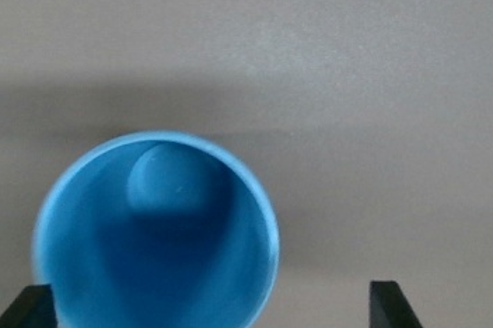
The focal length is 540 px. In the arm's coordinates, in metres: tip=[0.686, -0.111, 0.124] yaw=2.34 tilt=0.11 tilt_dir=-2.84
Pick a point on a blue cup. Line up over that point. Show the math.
Blue cup: pixel (156, 234)
Going straight down, the gripper lands at: (214, 210)
Gap right in the picture: about -0.030 m
Gap up in the picture: about -0.012 m
Picture right, in the arm's axes = (cos(yaw), sin(yaw)) = (cos(2.34), sin(2.34)) = (-0.696, 0.718)
Picture up, in the arm's axes = (-sin(yaw), cos(yaw)) = (-0.718, -0.696)
Move = gap right * picture right + gap up * picture up = -0.030 * (-0.696, 0.718) + (-0.012) * (-0.718, -0.696) = (0.029, -0.013) m
Target = tip + move = (0.686, -0.111) + (0.029, -0.013) = (0.715, -0.124) m
Distance to move = sqrt(0.029^2 + (-0.013)^2) = 0.032 m
Lined up before the move (within 0.02 m)? 0.032 >= 0.02, so no
